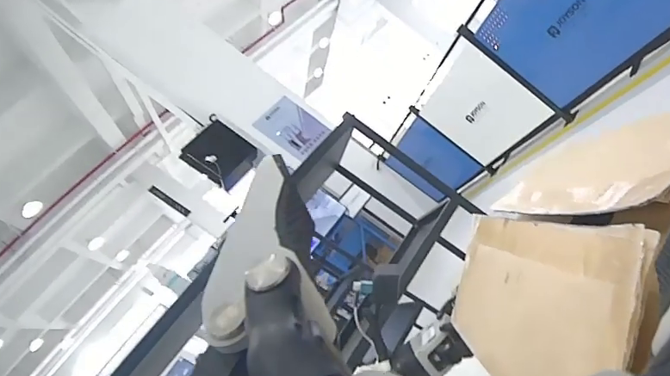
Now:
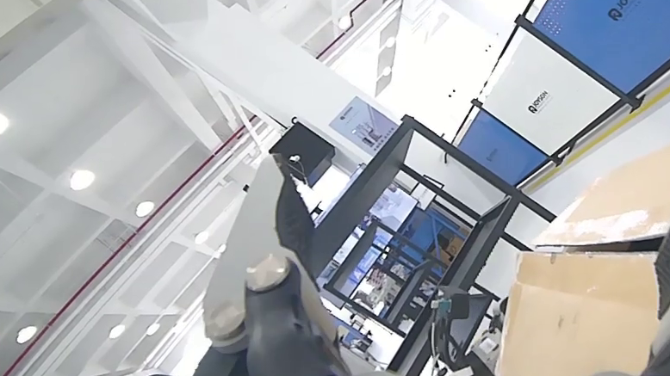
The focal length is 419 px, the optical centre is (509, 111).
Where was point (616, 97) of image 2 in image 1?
[551, 111]
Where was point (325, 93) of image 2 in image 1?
[252, 90]
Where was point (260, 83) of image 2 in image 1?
[174, 77]
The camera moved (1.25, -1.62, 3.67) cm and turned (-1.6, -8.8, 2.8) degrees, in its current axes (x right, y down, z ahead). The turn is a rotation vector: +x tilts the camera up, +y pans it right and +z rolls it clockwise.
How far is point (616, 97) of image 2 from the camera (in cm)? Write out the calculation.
Match in image 1: (551, 111)
Lens distortion: small
Corrected for the turn = (551, 111) rotated by (1.6, 8.8, -2.8) degrees = (617, 95)
Parallax in y = 95 - 97 = -2 px, too small to triangulate
Depth ≈ 321.9 cm
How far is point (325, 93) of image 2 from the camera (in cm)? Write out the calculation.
Match in image 1: (252, 90)
Lens distortion: small
Corrected for the turn = (252, 90) rotated by (1.6, 8.8, -2.8) degrees = (332, 90)
Parallax in x = 332 - 325 = 7 px, too small to triangulate
Depth ≈ 409.2 cm
